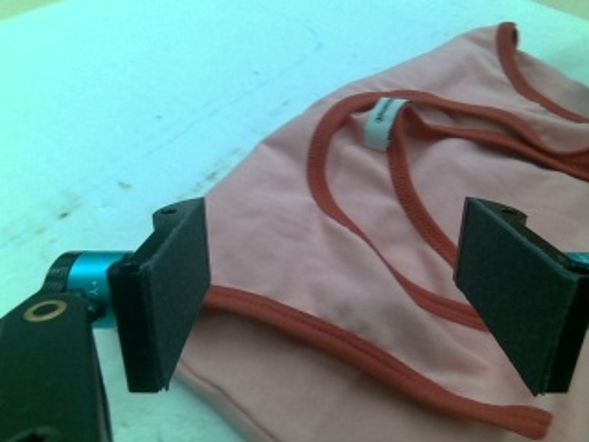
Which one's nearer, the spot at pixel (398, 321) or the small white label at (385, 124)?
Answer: The spot at pixel (398, 321) is nearer.
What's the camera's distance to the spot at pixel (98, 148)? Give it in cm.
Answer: About 22.6 cm from the camera.
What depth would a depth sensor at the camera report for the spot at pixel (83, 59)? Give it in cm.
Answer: It's roughly 28.0 cm from the lens.
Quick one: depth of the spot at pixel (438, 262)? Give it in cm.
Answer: The camera is 18.4 cm from the spot at pixel (438, 262).
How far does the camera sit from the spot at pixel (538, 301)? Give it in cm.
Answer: I'd say 7.8 cm.
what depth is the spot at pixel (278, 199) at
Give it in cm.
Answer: 19.6 cm.
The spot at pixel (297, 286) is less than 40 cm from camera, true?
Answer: Yes
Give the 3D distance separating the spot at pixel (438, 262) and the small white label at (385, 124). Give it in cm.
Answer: Straight line: 7.7 cm.
